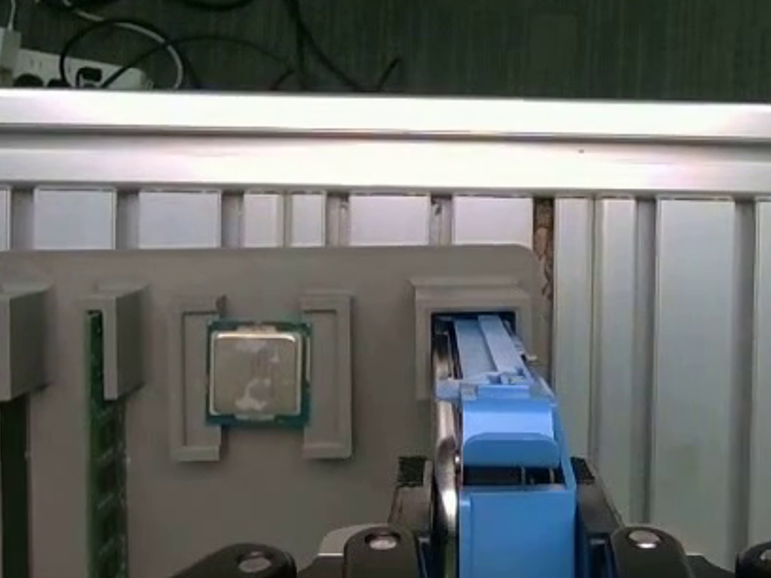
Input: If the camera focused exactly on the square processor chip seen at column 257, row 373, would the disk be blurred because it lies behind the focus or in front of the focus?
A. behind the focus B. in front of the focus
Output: B
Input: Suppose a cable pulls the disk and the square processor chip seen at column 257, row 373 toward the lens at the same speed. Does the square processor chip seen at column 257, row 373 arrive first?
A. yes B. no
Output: B
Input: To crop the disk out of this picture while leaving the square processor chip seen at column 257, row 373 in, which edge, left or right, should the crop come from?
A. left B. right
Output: B
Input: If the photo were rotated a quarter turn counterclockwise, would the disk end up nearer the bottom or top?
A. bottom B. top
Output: B
